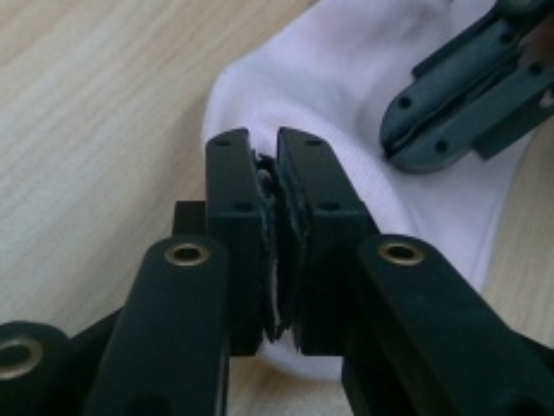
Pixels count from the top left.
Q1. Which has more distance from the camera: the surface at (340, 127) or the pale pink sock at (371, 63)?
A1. The pale pink sock at (371, 63)

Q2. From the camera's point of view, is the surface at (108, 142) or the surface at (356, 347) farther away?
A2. The surface at (108, 142)

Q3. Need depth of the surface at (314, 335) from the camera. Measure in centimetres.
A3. Approx. 8.7 centimeters

